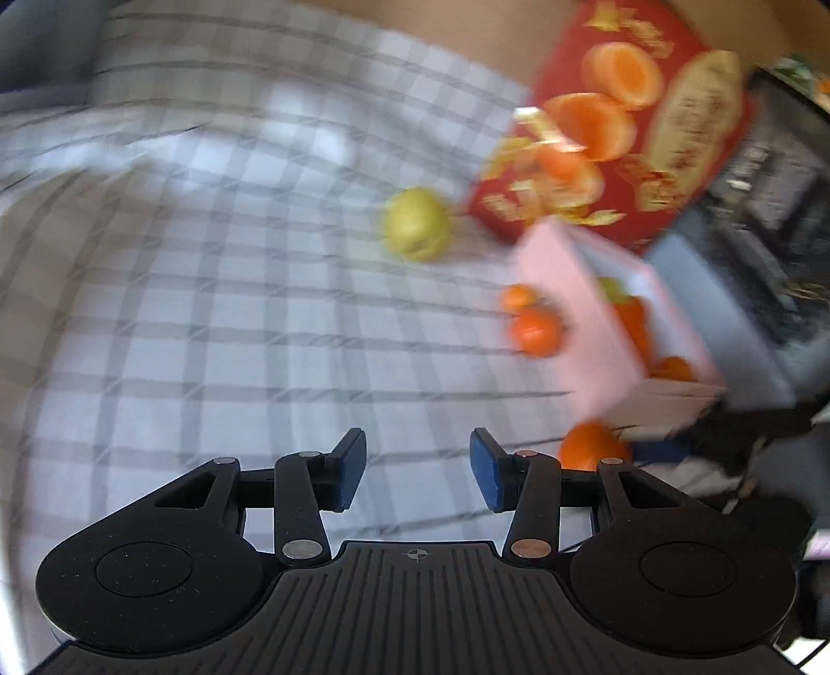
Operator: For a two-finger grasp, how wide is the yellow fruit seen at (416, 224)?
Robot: About 5.4 centimeters.
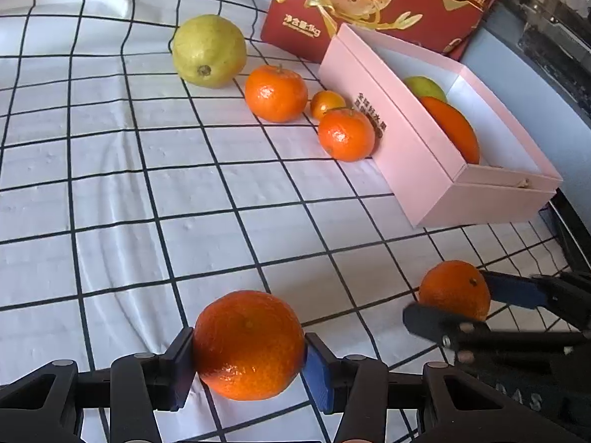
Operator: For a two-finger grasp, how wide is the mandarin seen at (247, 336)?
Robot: About 4.0 centimeters.
